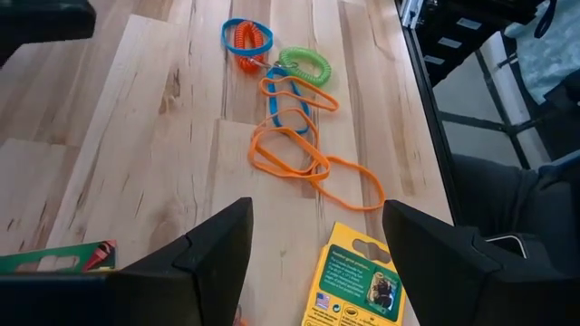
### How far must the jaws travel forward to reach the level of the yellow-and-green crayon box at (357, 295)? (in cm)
6.6

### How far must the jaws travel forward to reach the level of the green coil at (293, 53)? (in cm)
22.3

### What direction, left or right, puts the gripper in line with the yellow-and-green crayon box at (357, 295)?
right

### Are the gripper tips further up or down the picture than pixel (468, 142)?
Down.

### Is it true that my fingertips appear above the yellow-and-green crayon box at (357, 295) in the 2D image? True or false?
True.

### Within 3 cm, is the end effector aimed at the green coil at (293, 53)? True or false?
False.

